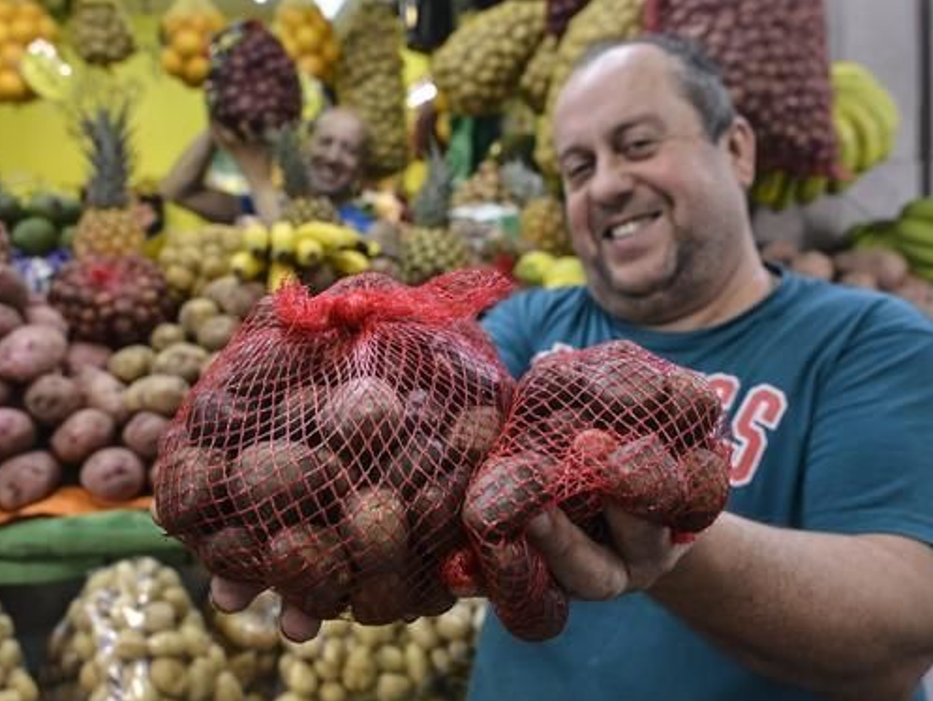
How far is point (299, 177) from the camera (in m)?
2.95
